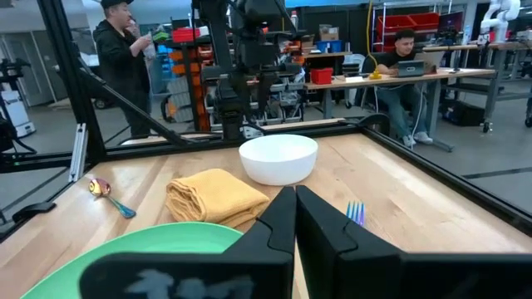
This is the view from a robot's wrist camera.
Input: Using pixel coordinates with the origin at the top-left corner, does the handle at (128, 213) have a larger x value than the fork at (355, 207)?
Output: No.
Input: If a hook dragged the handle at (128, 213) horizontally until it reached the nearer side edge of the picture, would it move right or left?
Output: Left.
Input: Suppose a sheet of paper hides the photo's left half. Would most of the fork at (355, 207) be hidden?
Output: No.
